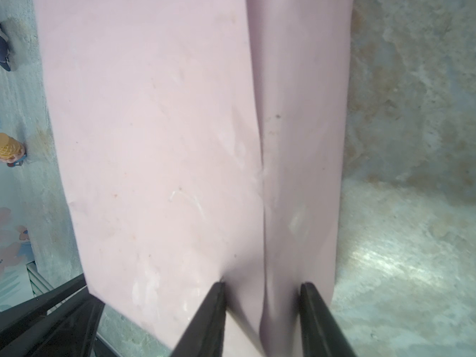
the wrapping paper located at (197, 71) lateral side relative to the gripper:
left
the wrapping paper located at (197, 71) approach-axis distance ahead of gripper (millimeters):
15
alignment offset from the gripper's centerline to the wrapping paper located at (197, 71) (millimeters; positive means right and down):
[-22, -77]
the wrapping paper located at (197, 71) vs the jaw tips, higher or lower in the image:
higher
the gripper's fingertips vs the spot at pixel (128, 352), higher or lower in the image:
higher
